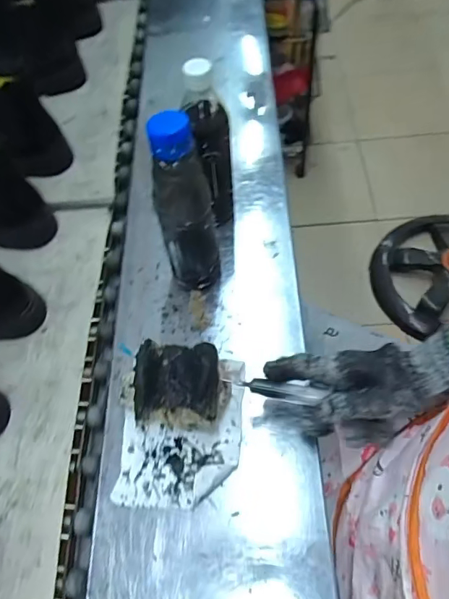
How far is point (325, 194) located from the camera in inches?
67.35

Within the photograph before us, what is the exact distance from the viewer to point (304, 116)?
5.418ft

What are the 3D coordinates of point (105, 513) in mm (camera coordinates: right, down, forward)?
(-120, 216, 456)

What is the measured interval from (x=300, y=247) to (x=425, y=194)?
0.61m

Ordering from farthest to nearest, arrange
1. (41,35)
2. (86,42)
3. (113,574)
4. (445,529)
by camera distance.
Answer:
(86,42)
(41,35)
(113,574)
(445,529)

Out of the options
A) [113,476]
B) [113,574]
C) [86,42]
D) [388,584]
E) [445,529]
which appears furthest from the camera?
[86,42]

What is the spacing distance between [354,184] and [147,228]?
1272 mm

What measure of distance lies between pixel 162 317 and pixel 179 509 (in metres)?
0.23

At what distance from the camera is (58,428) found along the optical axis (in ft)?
1.75

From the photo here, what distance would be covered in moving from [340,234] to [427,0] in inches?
49.96

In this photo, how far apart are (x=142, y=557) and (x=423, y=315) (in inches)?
43.76

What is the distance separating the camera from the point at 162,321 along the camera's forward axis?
56.6cm

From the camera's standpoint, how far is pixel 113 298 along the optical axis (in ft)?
2.06

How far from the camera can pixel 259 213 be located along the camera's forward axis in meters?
0.64

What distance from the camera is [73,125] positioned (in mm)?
832

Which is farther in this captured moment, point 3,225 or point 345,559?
point 3,225

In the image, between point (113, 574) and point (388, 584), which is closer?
point (388, 584)

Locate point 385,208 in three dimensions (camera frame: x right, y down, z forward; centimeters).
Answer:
(61.8, -34.8, 180.1)

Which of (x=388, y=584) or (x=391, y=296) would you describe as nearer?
(x=388, y=584)

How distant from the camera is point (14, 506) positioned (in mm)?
488

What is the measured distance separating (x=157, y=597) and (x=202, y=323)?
0.29 m

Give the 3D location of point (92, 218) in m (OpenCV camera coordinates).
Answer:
(-0.201, -0.123, 0.705)

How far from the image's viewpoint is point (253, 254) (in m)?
0.61
